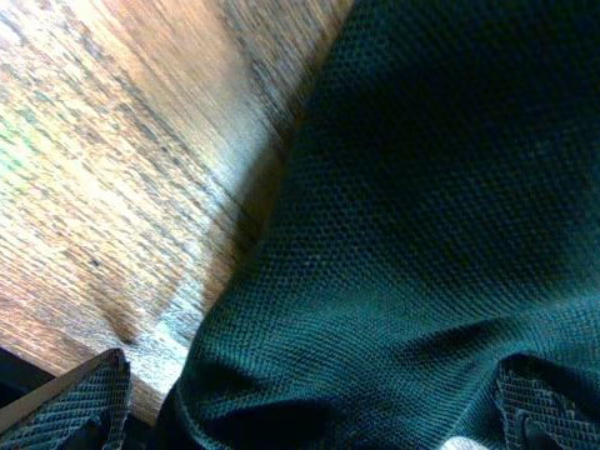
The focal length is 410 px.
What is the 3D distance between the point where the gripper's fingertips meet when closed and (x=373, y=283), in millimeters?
42

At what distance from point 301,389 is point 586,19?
7.5 cm

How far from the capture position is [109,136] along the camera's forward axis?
62mm

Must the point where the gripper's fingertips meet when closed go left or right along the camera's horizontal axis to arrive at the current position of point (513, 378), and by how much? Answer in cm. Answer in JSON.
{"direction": "right", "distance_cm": 4.3}

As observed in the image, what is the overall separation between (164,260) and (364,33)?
55mm

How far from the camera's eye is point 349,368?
8.0cm

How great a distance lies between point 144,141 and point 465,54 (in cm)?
4.6

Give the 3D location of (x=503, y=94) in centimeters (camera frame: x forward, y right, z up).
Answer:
(4.9, 2.5, 1.6)

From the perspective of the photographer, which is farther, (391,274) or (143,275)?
(143,275)

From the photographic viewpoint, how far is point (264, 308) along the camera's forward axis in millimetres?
67

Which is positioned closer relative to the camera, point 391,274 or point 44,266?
point 391,274

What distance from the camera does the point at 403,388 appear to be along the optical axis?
0.084 metres

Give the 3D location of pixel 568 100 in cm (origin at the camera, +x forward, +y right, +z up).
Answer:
(4.8, 3.3, 1.5)

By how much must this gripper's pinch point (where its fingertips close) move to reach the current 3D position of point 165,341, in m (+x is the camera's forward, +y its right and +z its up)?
(0.004, -0.035, 0.006)

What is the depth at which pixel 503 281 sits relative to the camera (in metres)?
0.059

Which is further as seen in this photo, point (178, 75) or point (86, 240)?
point (86, 240)

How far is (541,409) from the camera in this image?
0.245ft

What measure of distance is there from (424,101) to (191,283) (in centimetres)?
5.7

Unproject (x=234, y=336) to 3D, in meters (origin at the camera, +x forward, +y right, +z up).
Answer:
(0.071, -0.011, -0.019)

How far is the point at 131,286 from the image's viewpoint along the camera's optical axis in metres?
0.086

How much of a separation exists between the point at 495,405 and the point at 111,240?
9.6 cm

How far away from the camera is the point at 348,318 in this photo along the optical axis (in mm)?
70

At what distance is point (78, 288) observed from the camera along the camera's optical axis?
3.43 inches

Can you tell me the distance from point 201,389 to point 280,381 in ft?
0.051
